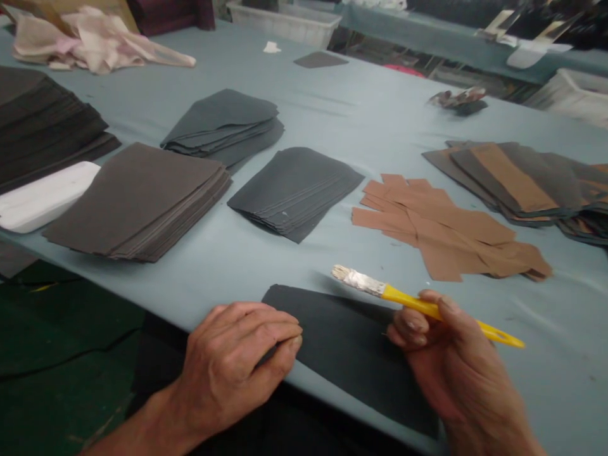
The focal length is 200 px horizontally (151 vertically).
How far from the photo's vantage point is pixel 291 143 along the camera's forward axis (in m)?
0.435

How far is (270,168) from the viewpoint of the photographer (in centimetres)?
36.5

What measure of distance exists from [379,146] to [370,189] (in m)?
0.198

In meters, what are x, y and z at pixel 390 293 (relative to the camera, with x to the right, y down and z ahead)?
(0.089, 0.092, 0.226)

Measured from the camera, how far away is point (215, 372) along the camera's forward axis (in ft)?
0.475

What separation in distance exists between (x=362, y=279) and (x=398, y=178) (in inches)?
12.53

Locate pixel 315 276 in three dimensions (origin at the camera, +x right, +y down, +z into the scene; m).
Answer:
(0.014, 0.084, 0.268)

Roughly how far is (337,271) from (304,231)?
3.67 inches

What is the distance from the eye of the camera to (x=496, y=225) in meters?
0.403

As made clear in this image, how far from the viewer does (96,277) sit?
20.4 cm

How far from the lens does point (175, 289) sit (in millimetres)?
216

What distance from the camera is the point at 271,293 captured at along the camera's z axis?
244 millimetres

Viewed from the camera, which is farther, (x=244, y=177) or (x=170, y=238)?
(x=244, y=177)

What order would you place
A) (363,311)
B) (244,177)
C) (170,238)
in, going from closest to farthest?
(170,238) < (363,311) < (244,177)

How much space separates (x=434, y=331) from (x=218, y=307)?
0.738ft

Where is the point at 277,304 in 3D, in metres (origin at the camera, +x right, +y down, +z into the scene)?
(-0.034, 0.125, 0.241)

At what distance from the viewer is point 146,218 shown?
0.677 ft

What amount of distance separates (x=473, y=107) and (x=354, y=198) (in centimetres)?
66.7

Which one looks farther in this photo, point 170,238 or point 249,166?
point 249,166

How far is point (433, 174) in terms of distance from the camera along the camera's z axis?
47.5 centimetres

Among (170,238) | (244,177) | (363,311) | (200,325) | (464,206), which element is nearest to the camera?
(200,325)

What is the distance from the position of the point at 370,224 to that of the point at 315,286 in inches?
6.47
